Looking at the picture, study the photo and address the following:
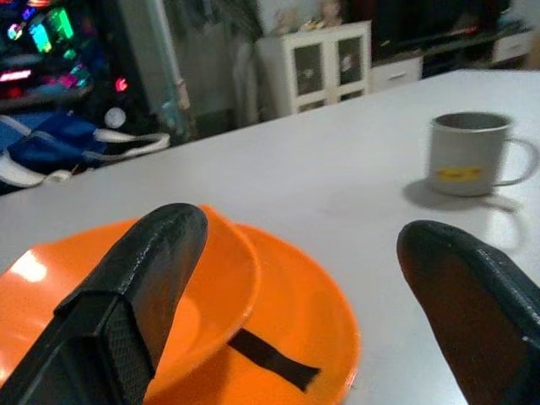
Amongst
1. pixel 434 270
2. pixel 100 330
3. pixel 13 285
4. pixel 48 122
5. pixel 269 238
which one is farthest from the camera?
pixel 48 122

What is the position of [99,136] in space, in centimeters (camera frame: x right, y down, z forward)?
(-41.8, -15.8, 82.1)

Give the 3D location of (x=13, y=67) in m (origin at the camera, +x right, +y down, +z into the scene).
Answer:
(-0.766, -0.399, 1.009)

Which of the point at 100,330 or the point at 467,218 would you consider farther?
the point at 467,218

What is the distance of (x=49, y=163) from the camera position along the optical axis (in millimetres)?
744

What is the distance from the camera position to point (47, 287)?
0.861 feet

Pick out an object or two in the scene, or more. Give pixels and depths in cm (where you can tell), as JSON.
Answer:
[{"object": "metal mug", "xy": [467, 156], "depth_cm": 37.7}, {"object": "white cabinet", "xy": [317, 62]}, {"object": "orange bowl", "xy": [221, 281]}]

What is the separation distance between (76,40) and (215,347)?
1227mm

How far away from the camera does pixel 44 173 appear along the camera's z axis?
29.57 inches

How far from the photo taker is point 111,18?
3.361 ft

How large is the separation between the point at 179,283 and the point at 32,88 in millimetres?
1254

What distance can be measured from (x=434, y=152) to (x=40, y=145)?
765mm

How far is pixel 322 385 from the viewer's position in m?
0.201

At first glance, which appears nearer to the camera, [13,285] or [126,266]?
[126,266]

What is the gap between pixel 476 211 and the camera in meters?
0.370

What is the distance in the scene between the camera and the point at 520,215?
0.352 meters

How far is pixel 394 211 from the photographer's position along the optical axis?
0.390 metres

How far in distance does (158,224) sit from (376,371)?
0.626ft
